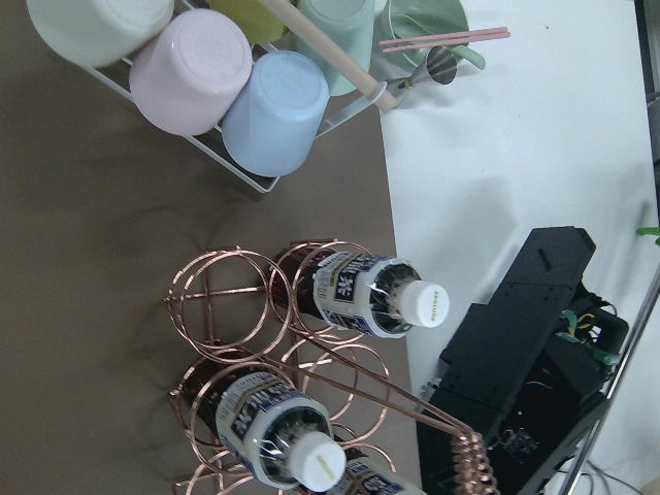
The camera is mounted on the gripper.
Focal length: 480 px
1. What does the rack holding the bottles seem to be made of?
It seems to be made of copper-coloured metal wire.
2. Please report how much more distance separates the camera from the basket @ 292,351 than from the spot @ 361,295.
5.7 inches
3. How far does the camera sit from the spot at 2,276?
15.5 inches
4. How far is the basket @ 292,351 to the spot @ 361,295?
6.7 inches
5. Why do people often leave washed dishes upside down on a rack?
It lets the water drain off so they can dry.
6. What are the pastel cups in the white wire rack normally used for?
They are normally used for drinking.
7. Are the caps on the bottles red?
No, the bottle caps are white.
